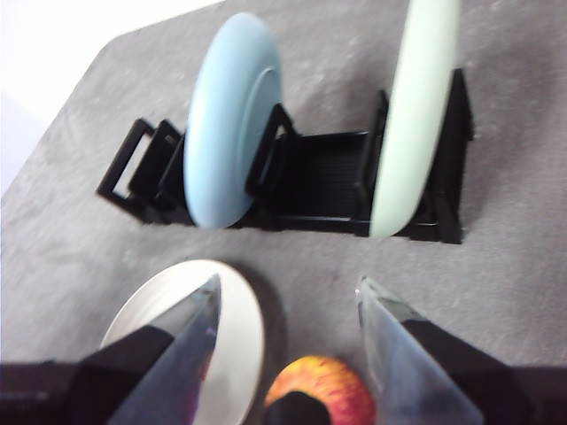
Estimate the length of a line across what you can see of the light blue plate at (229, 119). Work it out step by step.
Physical size ~ 18.4 cm
Edge pixels: (200, 227), (258, 18)
Size in the image = sqrt((258 - 200)**2 + (227 - 18)**2) = 217 px
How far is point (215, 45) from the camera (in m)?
0.290
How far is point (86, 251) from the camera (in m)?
0.570
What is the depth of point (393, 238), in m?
0.360
